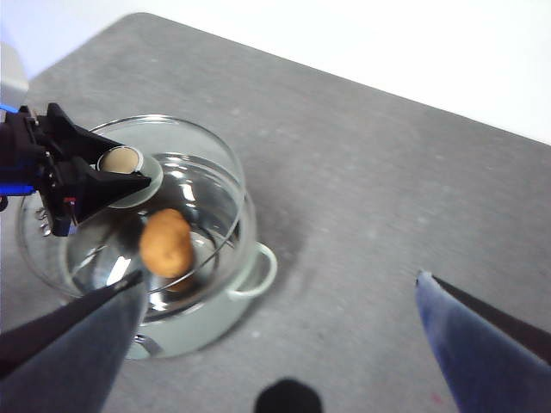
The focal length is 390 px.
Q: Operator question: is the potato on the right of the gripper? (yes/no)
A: no
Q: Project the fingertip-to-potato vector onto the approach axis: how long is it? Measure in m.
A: 0.318 m
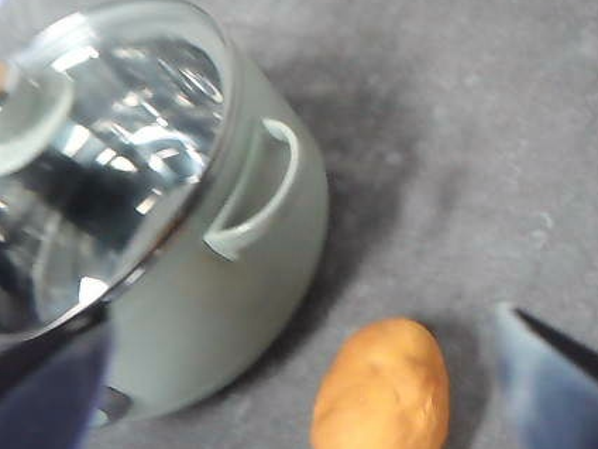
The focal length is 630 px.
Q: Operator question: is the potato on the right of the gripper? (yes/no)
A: yes
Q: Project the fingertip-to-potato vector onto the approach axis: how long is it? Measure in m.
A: 0.119 m
